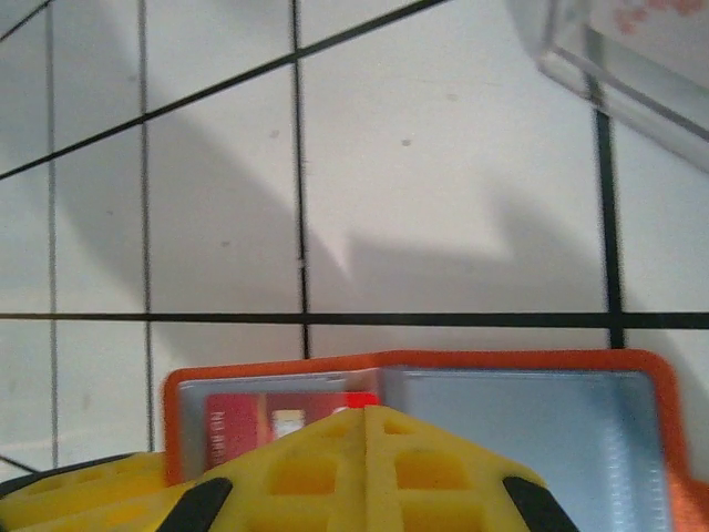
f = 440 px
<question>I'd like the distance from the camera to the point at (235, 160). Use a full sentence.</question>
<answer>From the lens, the point at (235, 160) is about 18.4 cm away.</answer>
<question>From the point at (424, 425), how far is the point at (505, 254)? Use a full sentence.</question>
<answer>The distance separating the point at (424, 425) and the point at (505, 254) is roughly 6.2 cm.</answer>
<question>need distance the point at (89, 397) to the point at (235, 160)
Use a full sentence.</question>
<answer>The 3D distance between the point at (89, 397) and the point at (235, 160) comes to 16.7 cm.</answer>
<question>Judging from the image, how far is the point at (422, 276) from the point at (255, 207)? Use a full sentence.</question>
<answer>The straight-line distance between the point at (422, 276) and the point at (255, 207) is 7.8 cm.</answer>
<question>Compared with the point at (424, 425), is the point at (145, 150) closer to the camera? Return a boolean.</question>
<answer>false</answer>
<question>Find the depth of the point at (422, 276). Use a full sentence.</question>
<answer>The estimated depth of the point at (422, 276) from the camera is 13.8 cm.</answer>
